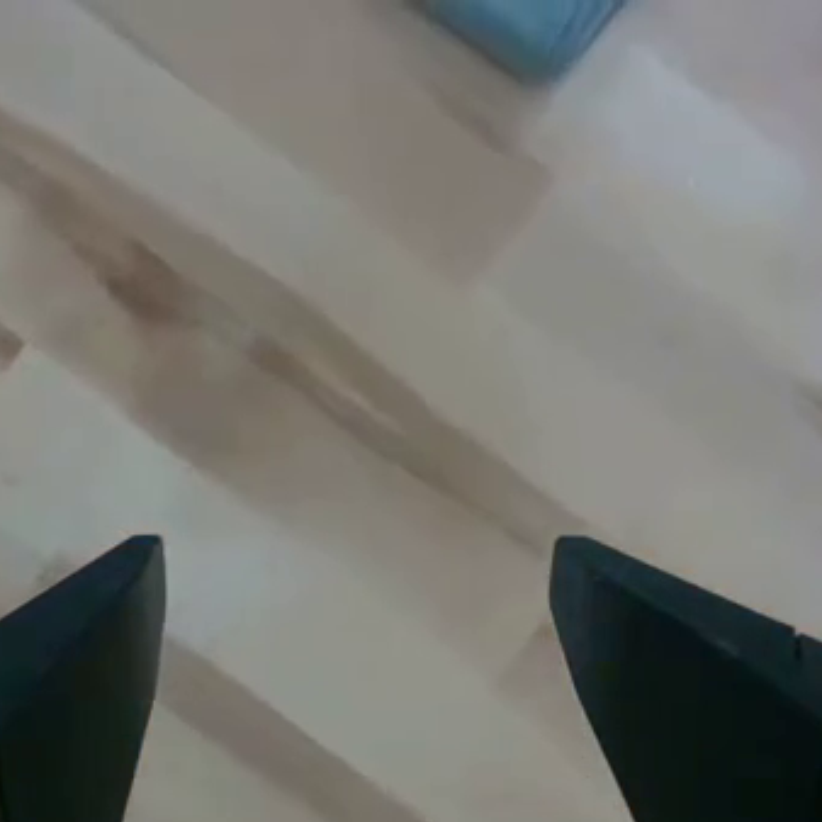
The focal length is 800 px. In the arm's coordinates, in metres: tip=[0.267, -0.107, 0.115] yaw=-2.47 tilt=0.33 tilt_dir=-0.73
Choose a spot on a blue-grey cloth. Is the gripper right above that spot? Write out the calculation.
Blue-grey cloth: pixel (533, 35)
Spot straight below the gripper: (366, 484)
Error right in the picture ≈ 0.043 m
Error up in the picture ≈ 0.122 m
Picture right, in the arm's axes = (cos(yaw), sin(yaw)) = (cos(-2.47), sin(-2.47)) = (-0.783, -0.622)
Picture up, in the arm's axes = (-sin(yaw), cos(yaw)) = (0.622, -0.783)
Move = error right × picture right + error up × picture up = 0.043 × (-0.783, -0.622) + 0.122 × (0.622, -0.783) = (0.042, -0.122) m
Goal = tip + move = (0.267, -0.107) + (0.042, -0.122) = (0.309, -0.229) m
Distance to move = √(0.042² + (-0.122)²) = 0.129 m
Lined up (within 0.02 m)? 0.129 ≥ 0.02, so no
